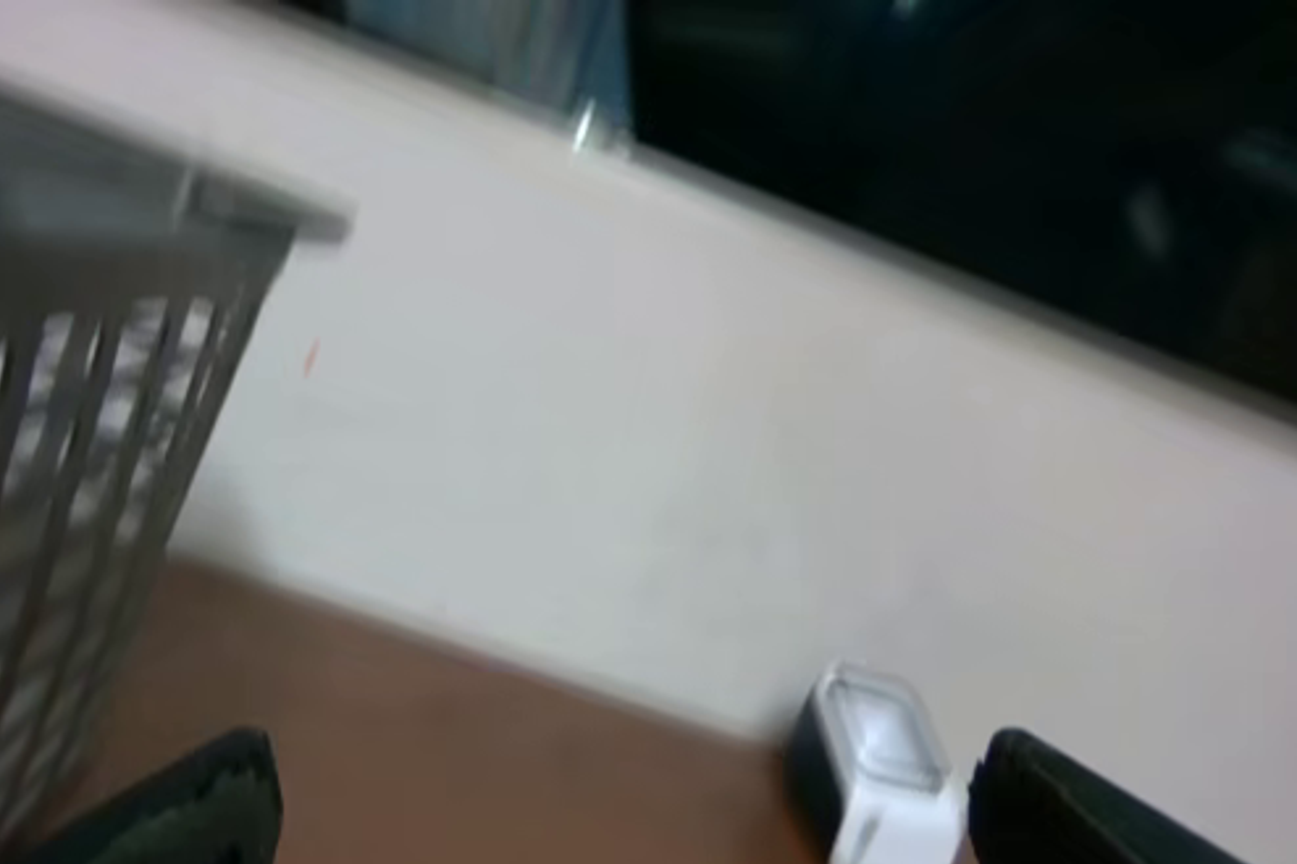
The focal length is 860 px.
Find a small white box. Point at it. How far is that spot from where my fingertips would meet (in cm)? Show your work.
Where the fingertips would meet: pixel (612, 776), depth ≈ 9.5 cm
Small white box: pixel (872, 789), depth ≈ 53.1 cm
Ahead = object depth - fingertip depth = 53.1 - 9.5 = 43.6 cm
Right of the fingertips ≈ 15.8 cm
Down from the fingertips ≈ 16.3 cm
Straight-line distance = √(ahead² + right² + down²) = √(43.6² + 15.8² + 16.3²) = 49.2 cm
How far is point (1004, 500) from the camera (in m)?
0.637
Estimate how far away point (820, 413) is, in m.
0.617
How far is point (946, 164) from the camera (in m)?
0.612
